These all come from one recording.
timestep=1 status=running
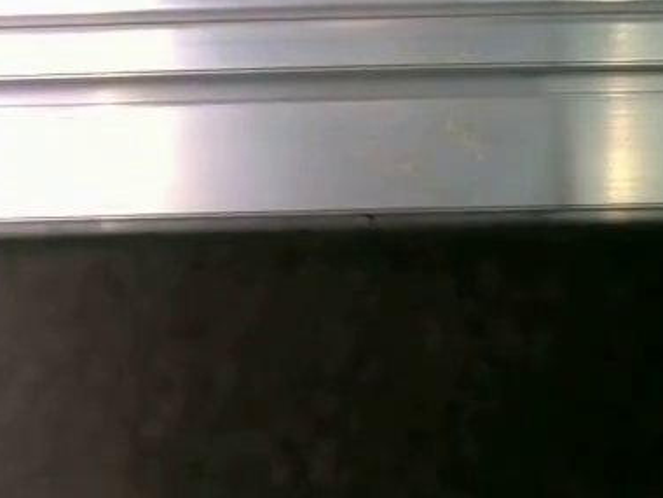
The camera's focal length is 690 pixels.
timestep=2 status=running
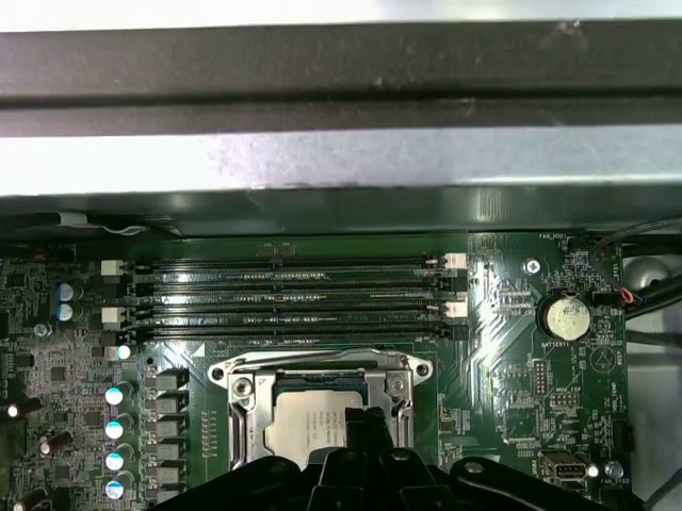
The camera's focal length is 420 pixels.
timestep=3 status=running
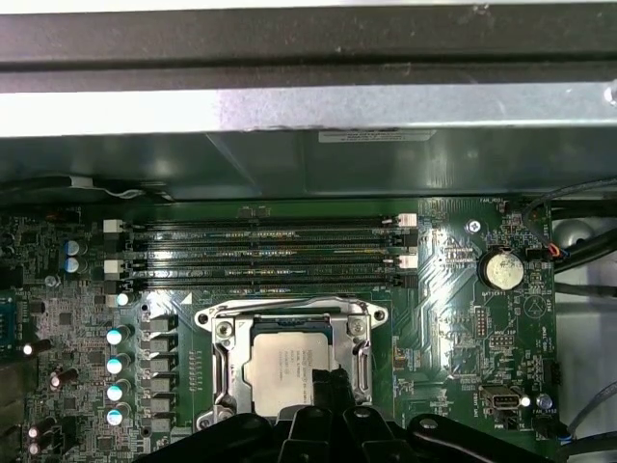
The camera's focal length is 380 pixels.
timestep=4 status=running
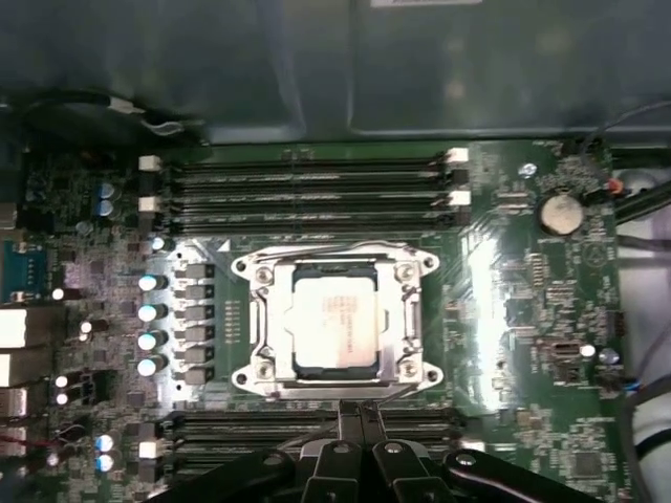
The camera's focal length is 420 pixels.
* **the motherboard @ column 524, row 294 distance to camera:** 207 mm
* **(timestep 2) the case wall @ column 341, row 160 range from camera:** 48 mm
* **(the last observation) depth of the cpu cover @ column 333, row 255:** 207 mm
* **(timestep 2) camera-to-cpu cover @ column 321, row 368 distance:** 191 mm
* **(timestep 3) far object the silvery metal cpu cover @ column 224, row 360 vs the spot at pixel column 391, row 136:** the silvery metal cpu cover @ column 224, row 360
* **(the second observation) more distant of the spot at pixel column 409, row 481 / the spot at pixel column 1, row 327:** the spot at pixel column 1, row 327
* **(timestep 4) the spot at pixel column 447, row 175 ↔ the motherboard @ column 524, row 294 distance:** 72 mm
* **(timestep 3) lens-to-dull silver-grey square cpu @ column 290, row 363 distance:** 195 mm
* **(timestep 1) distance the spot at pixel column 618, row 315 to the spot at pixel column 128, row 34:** 150 mm
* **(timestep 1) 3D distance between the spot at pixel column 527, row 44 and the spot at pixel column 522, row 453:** 116 mm
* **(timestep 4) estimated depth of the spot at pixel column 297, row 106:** 177 mm
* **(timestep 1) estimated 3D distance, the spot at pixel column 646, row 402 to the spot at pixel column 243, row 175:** 121 mm
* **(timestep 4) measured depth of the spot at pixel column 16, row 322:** 181 mm
